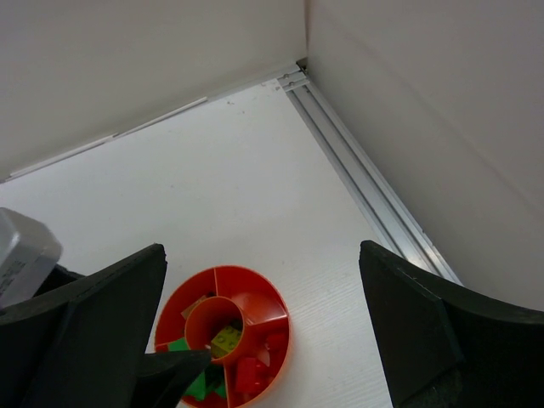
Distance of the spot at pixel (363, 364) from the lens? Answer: The spot at pixel (363, 364) sits about 40.3 centimeters away.
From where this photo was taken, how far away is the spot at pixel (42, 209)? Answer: 59.9 centimeters from the camera.
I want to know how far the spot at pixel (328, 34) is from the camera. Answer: That's 59.6 centimeters.
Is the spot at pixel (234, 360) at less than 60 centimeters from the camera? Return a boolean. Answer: True
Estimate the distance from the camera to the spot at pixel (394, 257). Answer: Estimated at 11.7 centimeters.
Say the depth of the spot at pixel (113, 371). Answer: Close to 10.0 centimeters.
